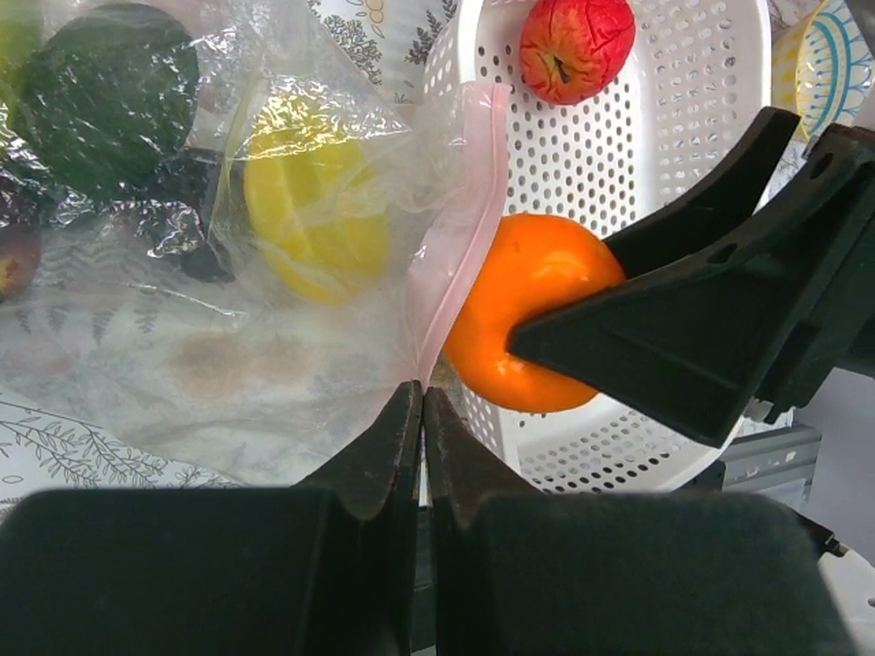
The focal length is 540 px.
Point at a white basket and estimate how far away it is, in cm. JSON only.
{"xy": [599, 163], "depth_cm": 40.2}
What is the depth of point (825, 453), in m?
0.652
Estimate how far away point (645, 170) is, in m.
0.423
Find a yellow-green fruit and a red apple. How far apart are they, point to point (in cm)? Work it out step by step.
Yellow-green fruit: at (317, 212), depth ~ 25.4 cm
Red apple: at (576, 44), depth ~ 30.3 cm
Gap across the image ~ 17.4 cm
Depth gap = 30.3 - 25.4 = 4.9 cm
Straight-line distance = sqrt(gap across the image**2 + depth gap**2) = sqrt(17.4**2 + 4.9**2) = 18.1 cm
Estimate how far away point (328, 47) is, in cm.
29.6
